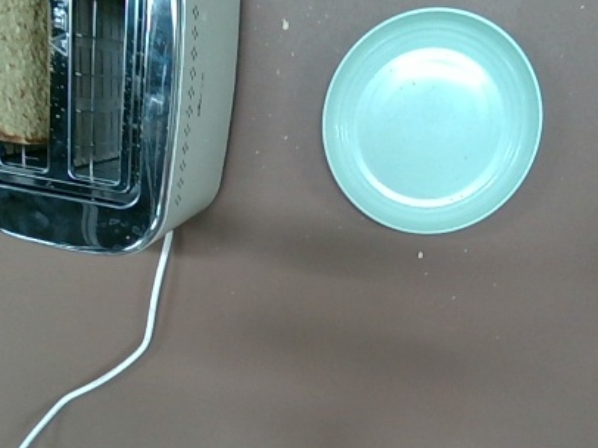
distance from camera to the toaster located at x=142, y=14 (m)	0.36
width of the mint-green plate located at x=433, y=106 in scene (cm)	20
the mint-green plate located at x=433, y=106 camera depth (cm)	53
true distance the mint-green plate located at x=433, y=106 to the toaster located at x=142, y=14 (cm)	28
